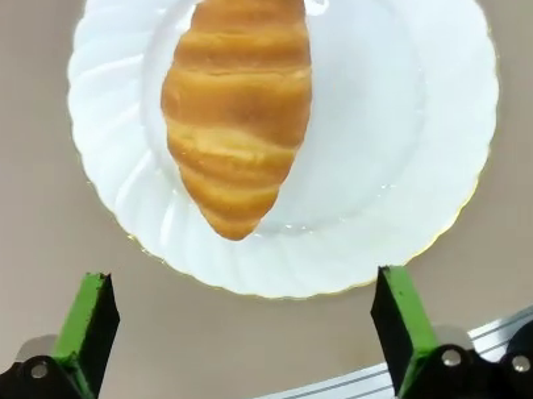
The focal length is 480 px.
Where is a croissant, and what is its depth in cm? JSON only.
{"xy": [236, 92], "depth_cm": 19.5}
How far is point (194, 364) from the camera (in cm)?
31.4
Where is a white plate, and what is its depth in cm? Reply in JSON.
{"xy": [394, 154], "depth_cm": 23.7}
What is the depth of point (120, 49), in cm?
23.2
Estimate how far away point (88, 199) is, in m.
0.275
